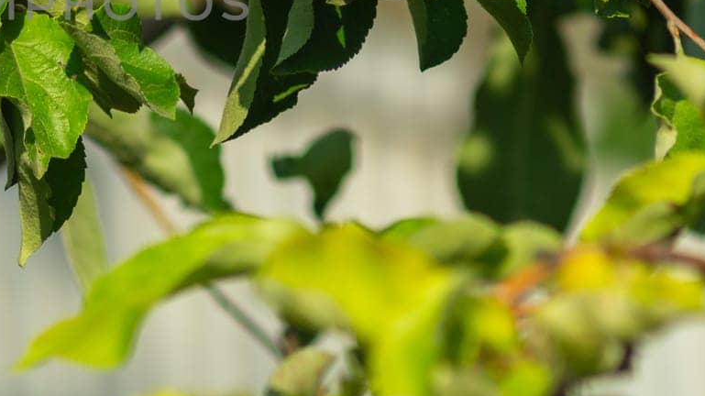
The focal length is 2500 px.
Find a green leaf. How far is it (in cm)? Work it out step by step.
Pixel: (155, 285)
Edge pixels: (19, 368), (290, 221)
Size in pixels = sqrt((290 - 19)^2 + (368 - 221)^2) = 308 px
Actual size: about 9.1 cm
Depth = focal length * actual size / size in pixels = 2500 * 9.1 / 308 = 73.9 cm
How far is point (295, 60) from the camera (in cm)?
97.7
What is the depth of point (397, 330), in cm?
69.4
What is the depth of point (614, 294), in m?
0.705
